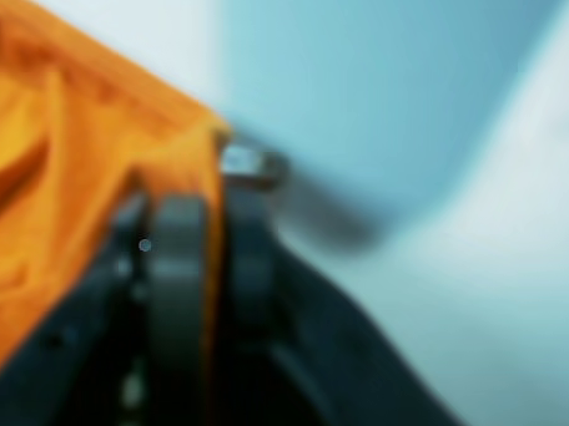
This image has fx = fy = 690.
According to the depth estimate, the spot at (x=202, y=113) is 0.19 m from the camera.
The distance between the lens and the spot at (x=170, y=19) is 0.21 m.
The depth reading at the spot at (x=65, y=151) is 0.18 m.
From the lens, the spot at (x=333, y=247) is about 0.18 m away.
